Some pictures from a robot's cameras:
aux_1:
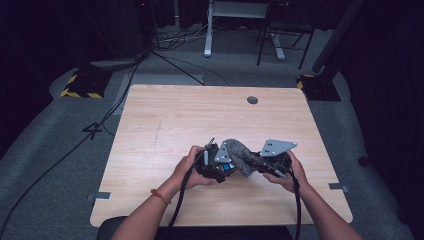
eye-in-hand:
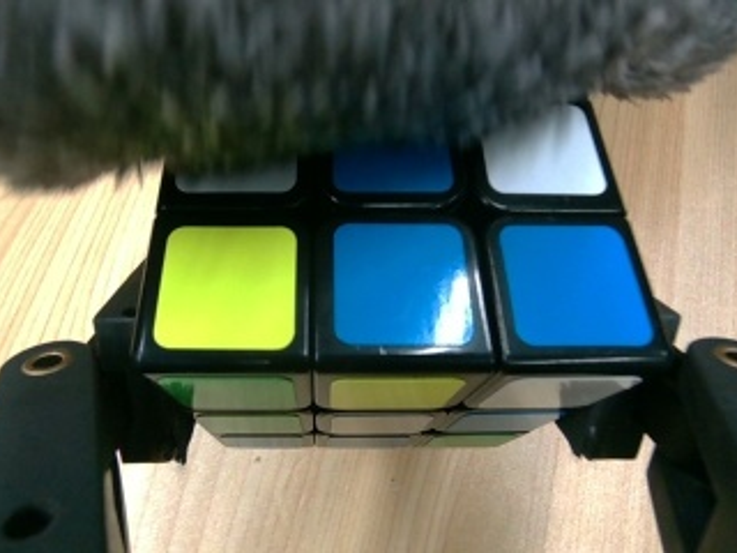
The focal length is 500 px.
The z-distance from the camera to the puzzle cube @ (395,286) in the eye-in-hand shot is 6.8 centimeters.
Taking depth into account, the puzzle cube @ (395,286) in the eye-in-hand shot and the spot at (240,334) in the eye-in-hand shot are 2.1 centimeters apart.
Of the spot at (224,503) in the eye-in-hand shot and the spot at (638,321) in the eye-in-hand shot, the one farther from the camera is the spot at (224,503) in the eye-in-hand shot.
